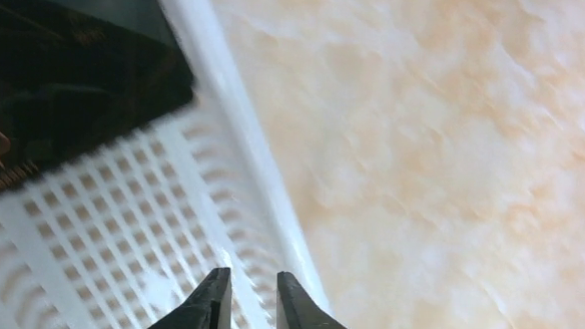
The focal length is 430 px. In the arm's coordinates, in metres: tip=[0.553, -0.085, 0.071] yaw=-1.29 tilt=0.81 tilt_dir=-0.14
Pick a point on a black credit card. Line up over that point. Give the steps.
Black credit card: pixel (5, 75)
Going straight down, the gripper lands at: (210, 257)
Gap right in the picture ~ -0.072 m
Gap up in the picture ~ 0.065 m
Picture right, in the arm's axes = (cos(yaw), sin(yaw)) = (cos(-1.29), sin(-1.29)) = (0.277, -0.961)
Picture up, in the arm's axes = (-sin(yaw), cos(yaw)) = (0.961, 0.277)
Move = gap right * picture right + gap up * picture up = -0.072 * (0.277, -0.961) + 0.065 * (0.961, 0.277) = (0.043, 0.087) m
Goal = tip + move = (0.553, -0.085) + (0.043, 0.087) = (0.596, 0.002) m
Distance to move = sqrt(0.043**2 + 0.087**2) = 0.097 m
Already lined up (within 0.02 m)? 0.097 >= 0.02, so no
